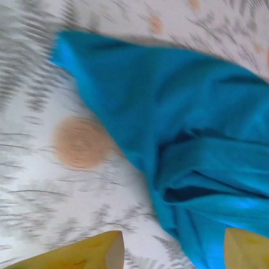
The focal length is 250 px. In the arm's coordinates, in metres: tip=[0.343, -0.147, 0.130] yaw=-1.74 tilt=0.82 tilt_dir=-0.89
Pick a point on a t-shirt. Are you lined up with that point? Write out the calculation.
T-shirt: pixel (237, 163)
Going straight down, the gripper lands at: (88, 214)
Error right in the image ≈ 0.104 m
Error up in the image ≈ 0.038 m
Image right, in the arm's axes = (cos(yaw), sin(yaw)) = (cos(-1.74), sin(-1.74)) = (-0.168, -0.986)
Image up, in the arm's axes = (-sin(yaw), cos(yaw)) = (0.986, -0.168)
Move = error right × image right + error up × image up = 0.104 × (-0.168, -0.986) + 0.038 × (0.986, -0.168) = (0.020, -0.109) m
Target = tip + move = (0.343, -0.147) + (0.020, -0.109) = (0.363, -0.256) m
Length of the move = √(0.020² + (-0.109)²) = 0.111 m
Lined up (within 0.02 m)? 0.111 ≥ 0.02, so no
